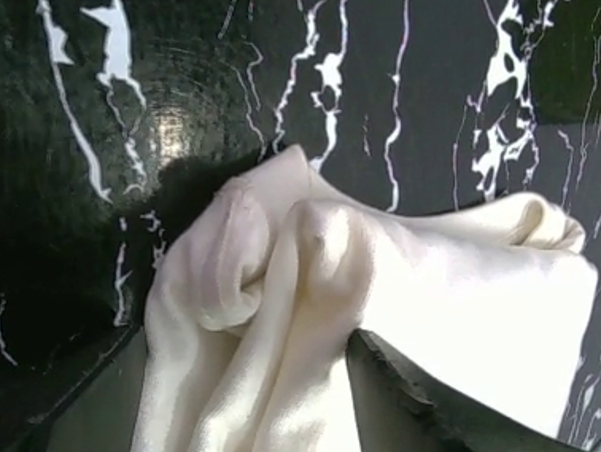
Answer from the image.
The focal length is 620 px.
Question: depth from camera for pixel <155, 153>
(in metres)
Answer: That's 0.140 m.

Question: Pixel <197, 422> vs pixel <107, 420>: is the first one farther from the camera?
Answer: yep

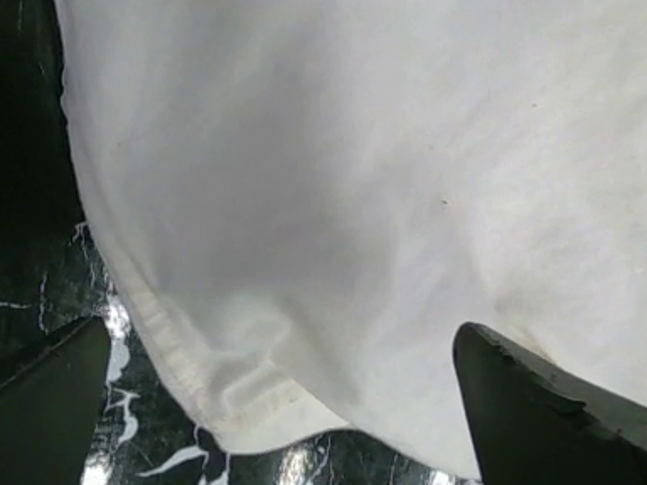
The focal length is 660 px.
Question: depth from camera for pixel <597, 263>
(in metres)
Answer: That's 0.216 m.

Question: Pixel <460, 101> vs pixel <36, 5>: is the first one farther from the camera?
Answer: yep

